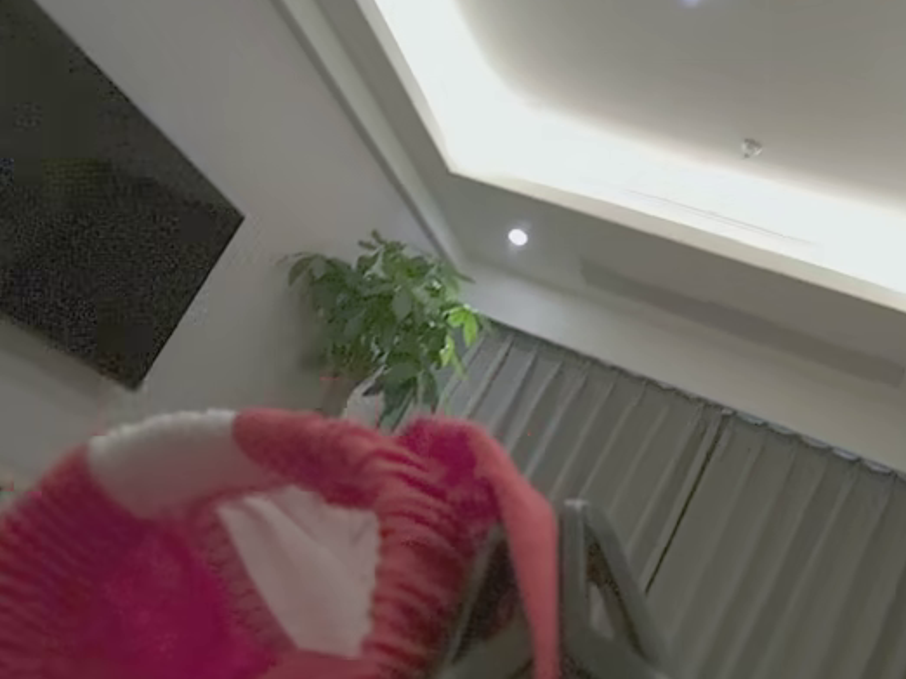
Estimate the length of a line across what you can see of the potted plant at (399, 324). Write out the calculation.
Physical size ≈ 60.6 cm
Edges: (323, 344), (468, 307)
Size in pixels = √((468 - 323)² + (344 - 307)²) = 150 px
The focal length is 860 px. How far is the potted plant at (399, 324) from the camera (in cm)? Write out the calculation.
Distance from the camera = focal length × physical size / size in pixels = 860 × 60.6 / 150 = 347.4 cm
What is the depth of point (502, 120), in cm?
338.1
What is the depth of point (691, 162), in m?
3.037
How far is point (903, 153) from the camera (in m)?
2.474
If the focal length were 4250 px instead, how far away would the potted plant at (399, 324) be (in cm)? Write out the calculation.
Distance from the camera = focal length × physical size / size in pixels = 4250 × 60.6 / 150 = 1717.0 cm
